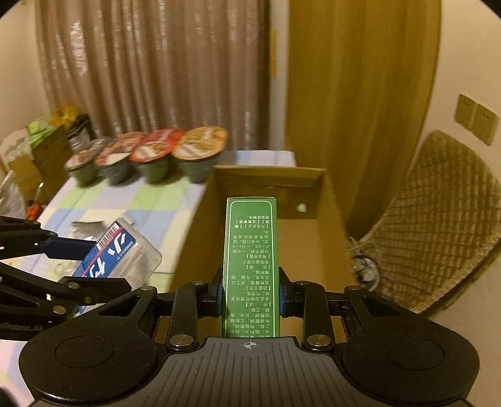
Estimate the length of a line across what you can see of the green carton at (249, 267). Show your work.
True size: about 2.7 cm
Edges: (223, 267), (278, 267)
Size in pixels = 278 - 223 = 55 px
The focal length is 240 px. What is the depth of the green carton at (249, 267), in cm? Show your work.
Distance = focal length * true size / size in pixels = 240 * 2.7 / 55 = 11.8 cm
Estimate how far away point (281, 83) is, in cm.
71.2
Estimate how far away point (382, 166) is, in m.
0.745
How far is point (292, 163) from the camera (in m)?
0.673
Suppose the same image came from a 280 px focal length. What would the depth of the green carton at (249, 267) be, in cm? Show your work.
Distance = focal length * true size / size in pixels = 280 * 2.7 / 55 = 13.7 cm
